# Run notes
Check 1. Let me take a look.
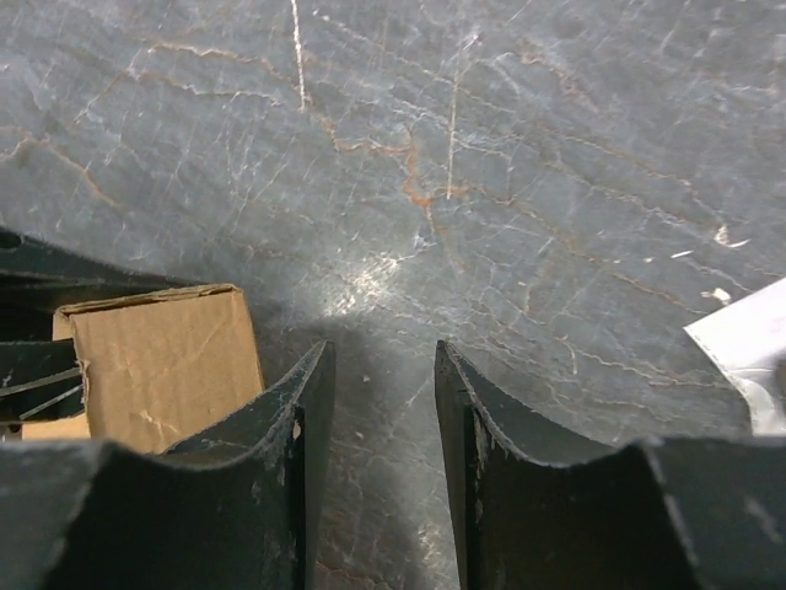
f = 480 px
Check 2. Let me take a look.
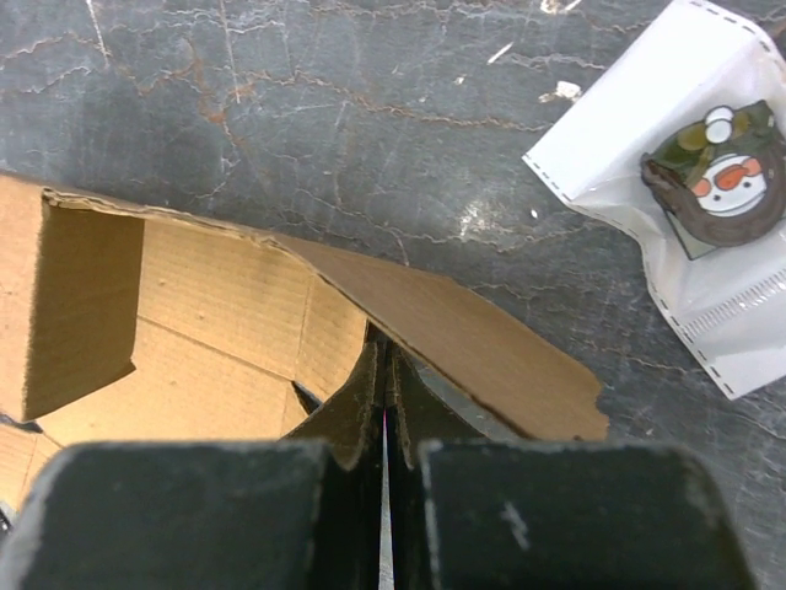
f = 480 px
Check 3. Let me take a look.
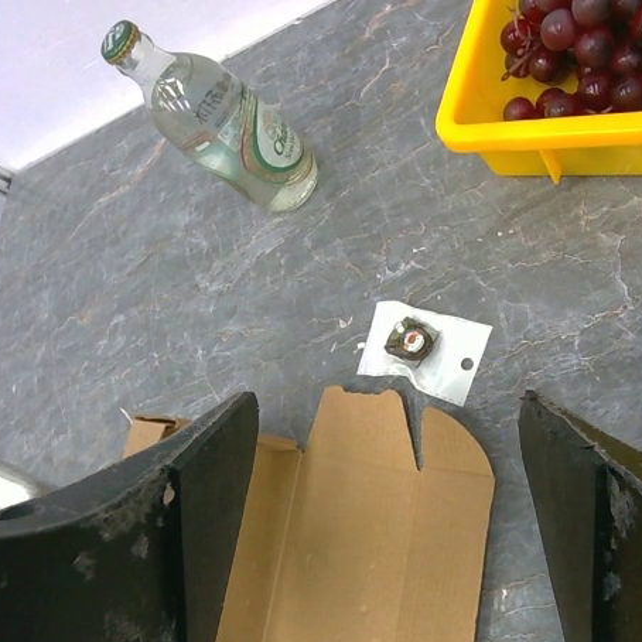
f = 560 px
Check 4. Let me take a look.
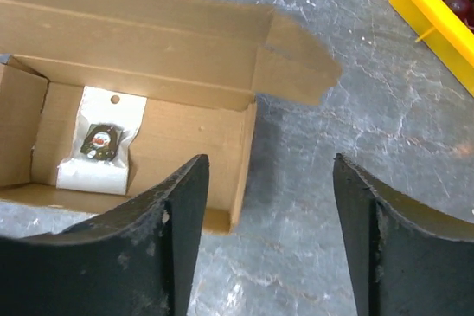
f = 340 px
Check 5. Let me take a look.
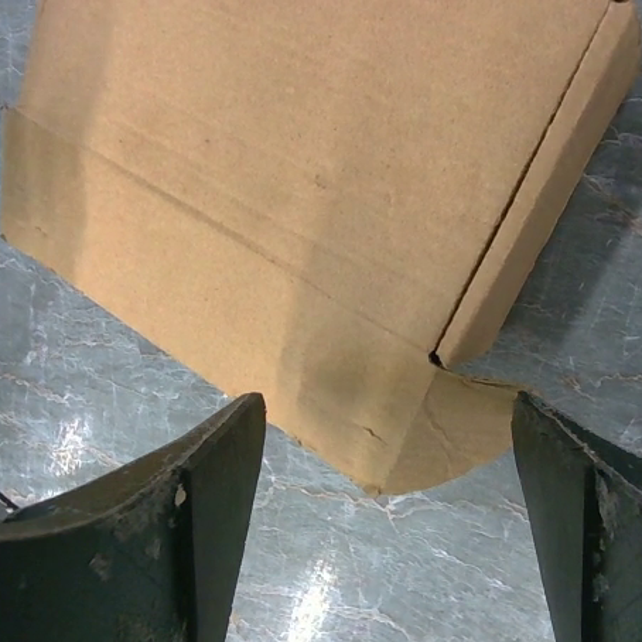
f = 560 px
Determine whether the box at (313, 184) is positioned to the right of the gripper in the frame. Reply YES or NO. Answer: NO.
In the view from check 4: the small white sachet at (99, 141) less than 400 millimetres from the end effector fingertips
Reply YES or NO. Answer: YES.
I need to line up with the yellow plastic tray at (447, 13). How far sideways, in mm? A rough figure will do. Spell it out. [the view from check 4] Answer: Right one hundred thirty-one millimetres.
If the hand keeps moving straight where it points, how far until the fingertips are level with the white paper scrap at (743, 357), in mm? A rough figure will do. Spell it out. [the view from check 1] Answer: Nineteen millimetres.
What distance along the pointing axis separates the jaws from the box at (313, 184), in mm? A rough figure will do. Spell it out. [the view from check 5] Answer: Forty-six millimetres.
